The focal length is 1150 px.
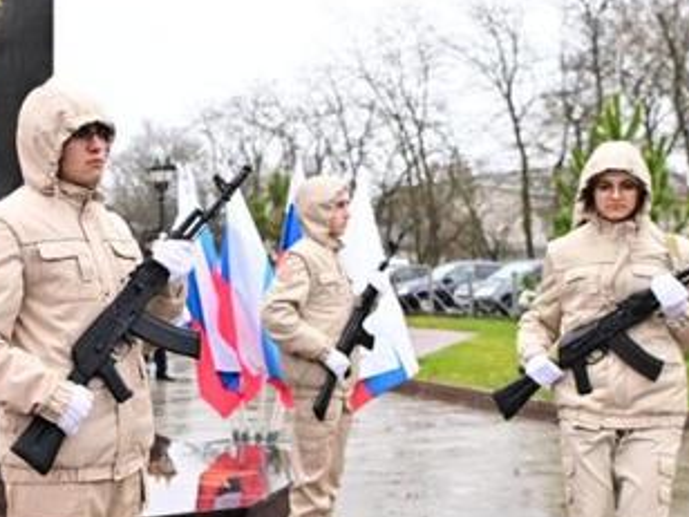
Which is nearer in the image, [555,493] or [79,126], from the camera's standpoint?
[79,126]

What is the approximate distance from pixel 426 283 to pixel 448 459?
94.3 ft

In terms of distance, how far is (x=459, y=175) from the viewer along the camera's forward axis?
4918 centimetres

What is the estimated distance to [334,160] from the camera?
173ft

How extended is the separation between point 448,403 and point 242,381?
26.3ft

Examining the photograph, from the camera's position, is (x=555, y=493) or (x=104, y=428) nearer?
(x=104, y=428)

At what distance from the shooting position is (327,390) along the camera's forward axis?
19.3 feet

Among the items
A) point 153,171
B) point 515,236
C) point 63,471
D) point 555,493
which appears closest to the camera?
point 63,471

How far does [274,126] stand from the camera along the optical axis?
5585cm

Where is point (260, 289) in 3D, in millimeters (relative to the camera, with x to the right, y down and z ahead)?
(-589, 220, 8031)

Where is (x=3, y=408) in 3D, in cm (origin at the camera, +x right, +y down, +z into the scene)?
(-103, 45, 342)

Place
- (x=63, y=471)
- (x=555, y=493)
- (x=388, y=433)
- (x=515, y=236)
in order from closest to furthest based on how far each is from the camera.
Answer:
(x=63, y=471) < (x=555, y=493) < (x=388, y=433) < (x=515, y=236)

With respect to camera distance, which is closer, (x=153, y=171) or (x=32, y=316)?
(x=32, y=316)

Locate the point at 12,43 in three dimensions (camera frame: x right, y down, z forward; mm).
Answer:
(-2920, -1885, 10052)

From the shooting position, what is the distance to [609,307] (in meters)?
4.63

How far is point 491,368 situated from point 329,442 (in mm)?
12237

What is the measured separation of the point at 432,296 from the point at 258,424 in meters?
26.5

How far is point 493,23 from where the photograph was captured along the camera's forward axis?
45.4 meters

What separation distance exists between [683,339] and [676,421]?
33cm

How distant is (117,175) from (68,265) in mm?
63011

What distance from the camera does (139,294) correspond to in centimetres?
359

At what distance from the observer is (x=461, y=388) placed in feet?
51.2

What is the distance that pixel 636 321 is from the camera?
4530mm
